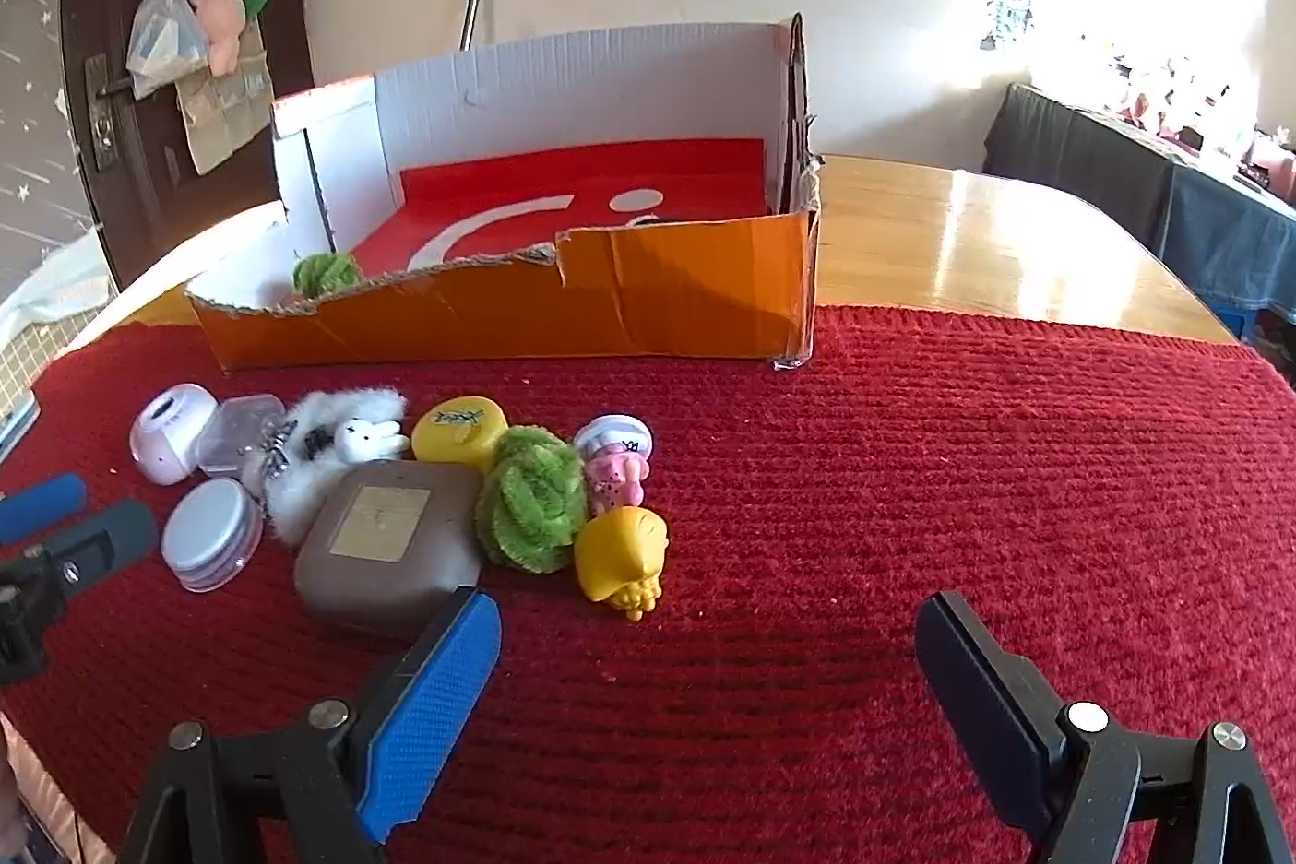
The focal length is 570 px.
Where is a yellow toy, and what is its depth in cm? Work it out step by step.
Position in the image: (624, 544)
Edges: (612, 606), (626, 507)
Apparent size = sqrt((626 - 612)**2 + (606 - 507)**2) = 100 px
Physical size ~ 2.1 cm
Distance from the camera = focal length * physical size / apparent size = 570 * 2.1 / 100 = 12.0 cm
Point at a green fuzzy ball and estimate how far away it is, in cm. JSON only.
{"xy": [531, 503], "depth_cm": 11.2}
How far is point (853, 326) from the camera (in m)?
0.202
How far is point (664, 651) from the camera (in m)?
0.111
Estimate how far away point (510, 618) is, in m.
0.116
